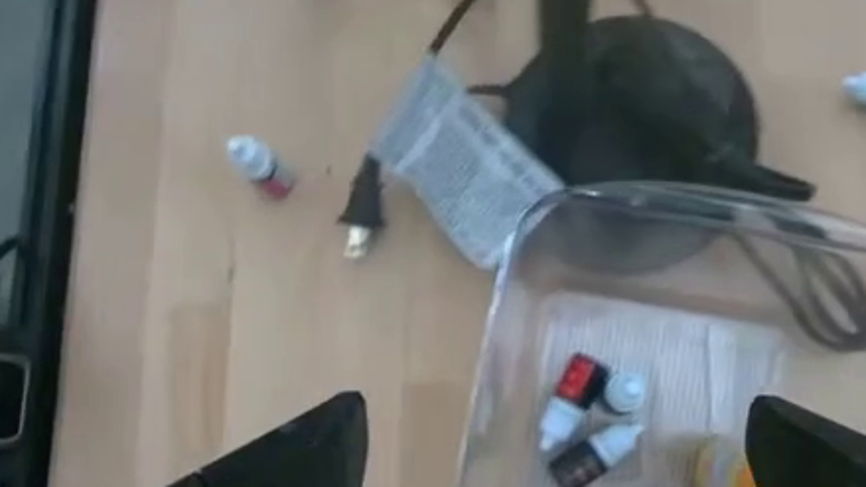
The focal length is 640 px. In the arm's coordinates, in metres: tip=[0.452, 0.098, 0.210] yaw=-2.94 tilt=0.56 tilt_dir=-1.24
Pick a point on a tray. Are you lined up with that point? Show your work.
Tray: pixel (719, 215)
Going straight down, the gripper lands at: (552, 452)
Offset right in the picture ~ 0.062 m
Offset up in the picture ~ 0.083 m
Picture right, in the arm's axes = (cos(yaw), sin(yaw)) = (cos(-2.94), sin(-2.94)) = (-0.980, -0.200)
Picture up, in the arm's axes = (-sin(yaw), cos(yaw)) = (0.200, -0.980)
Move = offset right * picture right + offset up * picture up = 0.062 * (-0.980, -0.200) + 0.083 * (0.200, -0.980) = (-0.044, -0.094) m
Goal = tip + move = (0.452, 0.098) + (-0.044, -0.094) = (0.408, 0.004) m
Length of the move = sqrt((-0.044)**2 + (-0.094)**2) = 0.104 m
Lined up (within 0.02 m)? 0.104 >= 0.02, so no
